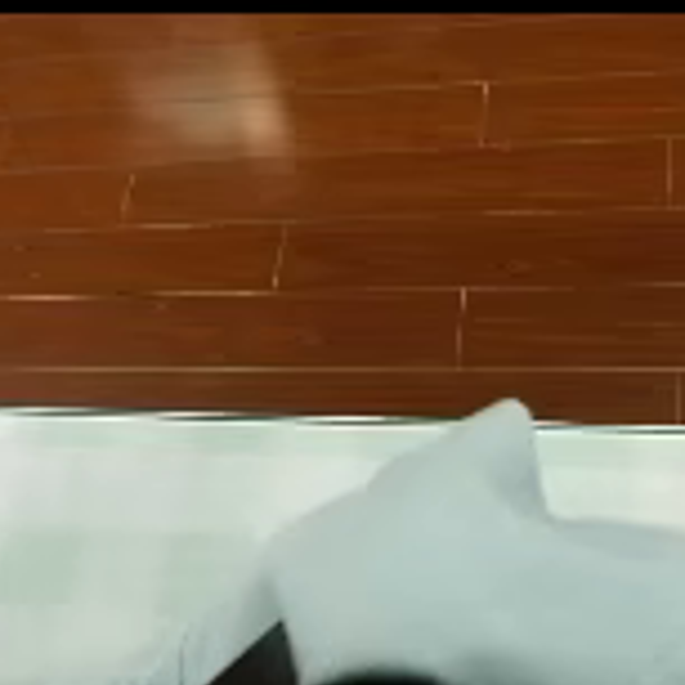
From where the picture was taken, pixel 2,597 is about 43 centimeters away.
Relative to the camera, pixel 145,633 sits at a depth of 41 centimeters.
From pixel 145,633 to pixel 190,615 it is 2 centimeters.
Looking through the camera, pixel 333,476 is about 43 centimeters away.
